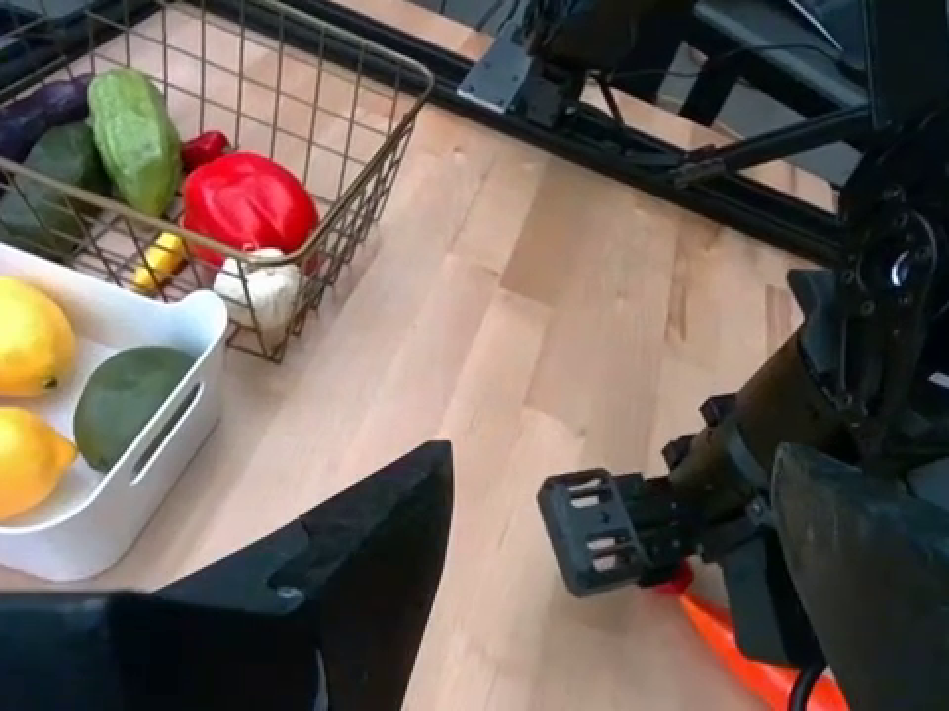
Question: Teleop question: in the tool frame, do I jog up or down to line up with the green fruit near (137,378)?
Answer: Down

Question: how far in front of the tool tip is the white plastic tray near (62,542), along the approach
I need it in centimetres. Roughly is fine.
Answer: 12 cm

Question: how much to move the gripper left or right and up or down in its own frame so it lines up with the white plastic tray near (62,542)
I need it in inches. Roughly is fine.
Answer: Left by 8 in, down by 4 in

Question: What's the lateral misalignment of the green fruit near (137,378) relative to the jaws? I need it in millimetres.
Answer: Left by 207 mm

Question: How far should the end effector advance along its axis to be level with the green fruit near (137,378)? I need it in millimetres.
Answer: 193 mm

